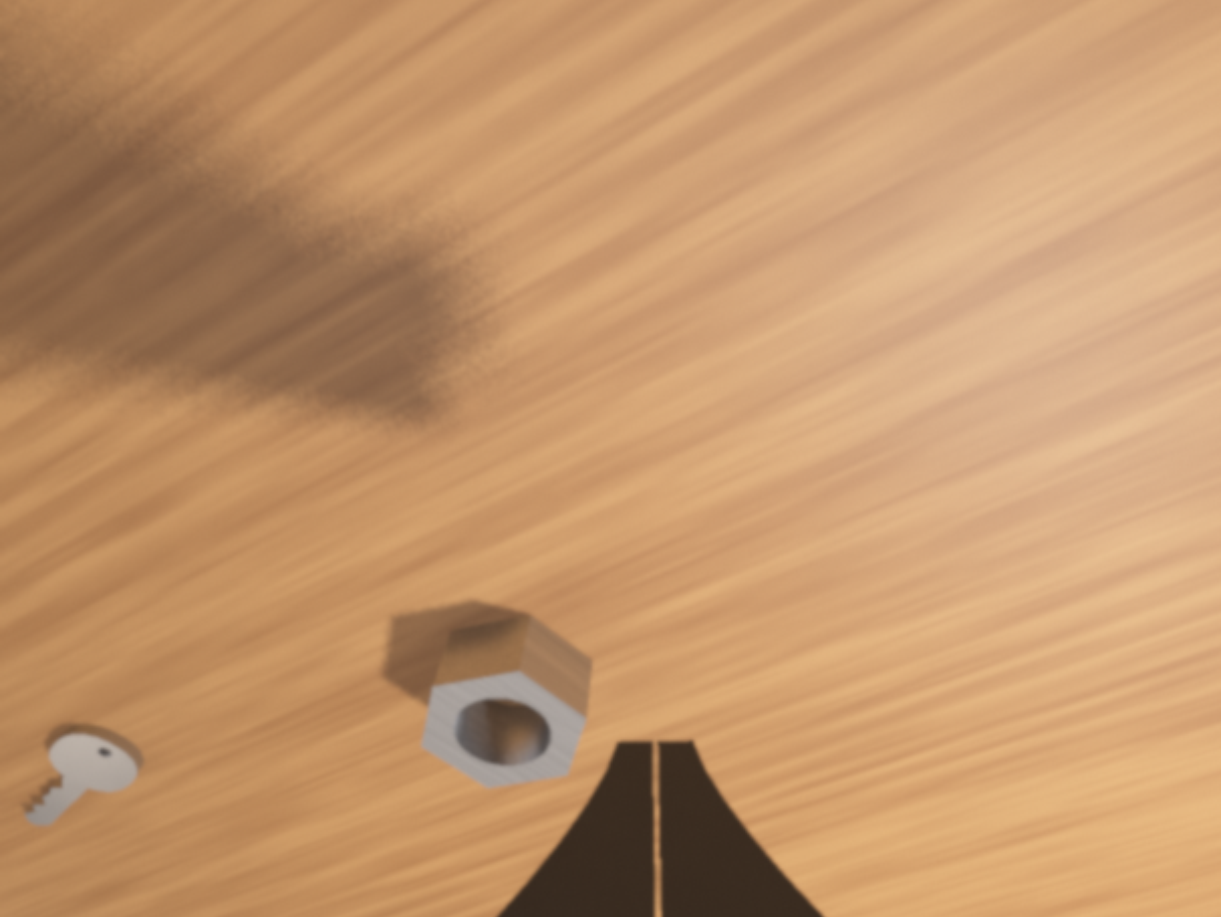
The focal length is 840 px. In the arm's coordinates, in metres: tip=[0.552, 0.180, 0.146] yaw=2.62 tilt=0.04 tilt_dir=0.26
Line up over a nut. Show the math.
Nut: pixel (502, 728)
Where the gripper would land: (659, 498)
Error right in the picture ≈ -0.043 m
Error up in the picture ≈ -0.070 m
Picture right, in the arm's axes = (cos(yaw), sin(yaw)) = (cos(2.62), sin(2.62)) = (-0.867, 0.498)
Picture up, in the arm's axes = (-sin(yaw), cos(yaw)) = (-0.498, -0.867)
Move = error right × picture right + error up × picture up = -0.043 × (-0.867, 0.498) + (-0.070) × (-0.498, -0.867) = (0.072, 0.039) m
Target = tip + move = (0.552, 0.180) + (0.072, 0.039) = (0.624, 0.219) m
Distance to move = √(0.072² + 0.039²) = 0.082 m
Lined up before the move (within 0.02 m)? 0.082 ≥ 0.02, so no
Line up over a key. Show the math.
Key: pixel (85, 768)
Where the gripper would land: (659, 498)
Error right in the picture ≈ -0.170 m
Error up in the picture ≈ -0.093 m
Picture right, in the arm's axes = (cos(yaw), sin(yaw)) = (cos(2.62), sin(2.62)) = (-0.867, 0.498)
Picture up, in the arm's axes = (-sin(yaw), cos(yaw)) = (-0.498, -0.867)
Move = error right × picture right + error up × picture up = -0.170 × (-0.867, 0.498) + (-0.093) × (-0.498, -0.867) = (0.194, -0.004) m
Target = tip + move = (0.552, 0.180) + (0.194, -0.004) = (0.746, 0.176) m
Distance to move = √(0.194² + (-0.004)²) = 0.194 m
Lined up before the move (within 0.02 m)? 0.194 ≥ 0.02, so no
